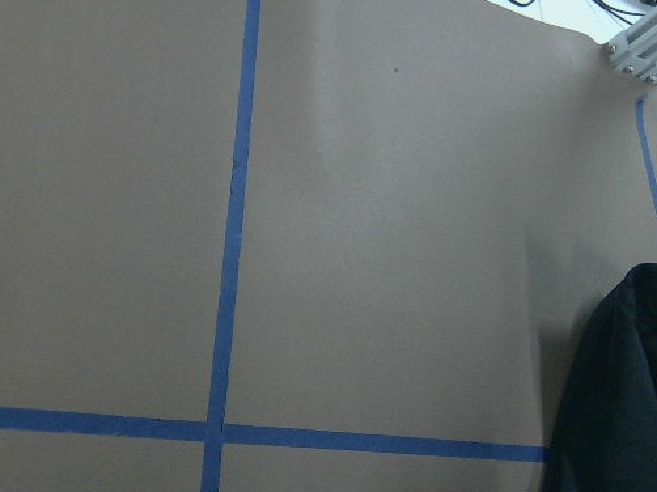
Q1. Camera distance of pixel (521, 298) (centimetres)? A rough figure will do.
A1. about 45 centimetres

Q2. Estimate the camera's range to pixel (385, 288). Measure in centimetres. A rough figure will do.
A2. about 40 centimetres

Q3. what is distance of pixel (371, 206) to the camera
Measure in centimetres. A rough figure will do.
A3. about 42 centimetres

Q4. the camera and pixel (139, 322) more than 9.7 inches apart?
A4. yes

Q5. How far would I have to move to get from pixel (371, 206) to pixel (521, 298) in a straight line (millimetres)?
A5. about 134 millimetres

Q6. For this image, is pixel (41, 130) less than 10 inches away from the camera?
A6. no

